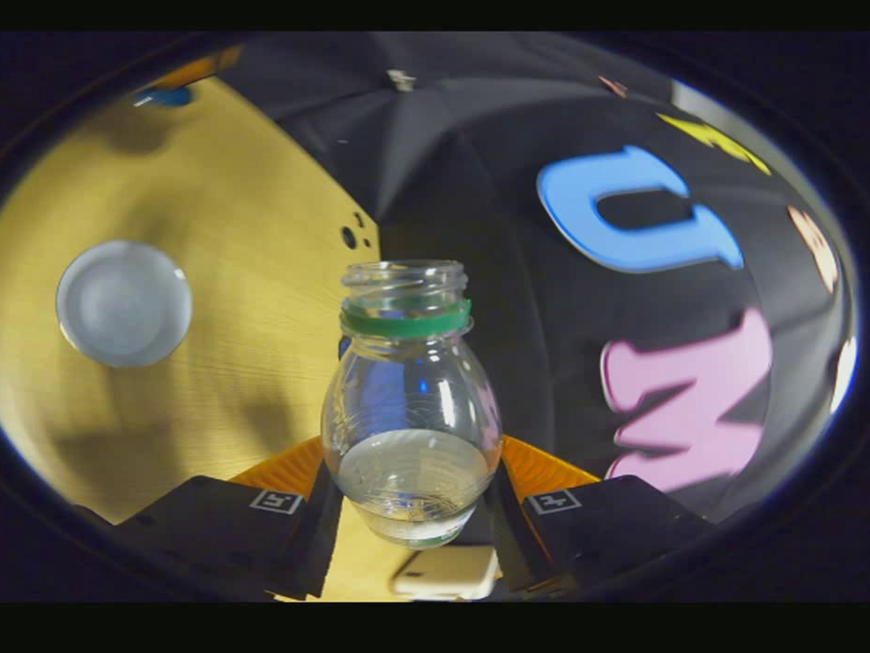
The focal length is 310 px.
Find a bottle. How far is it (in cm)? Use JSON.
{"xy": [409, 413], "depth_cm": 8.9}
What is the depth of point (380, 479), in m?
0.092
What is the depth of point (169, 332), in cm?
15.0
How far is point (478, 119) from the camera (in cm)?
52.8
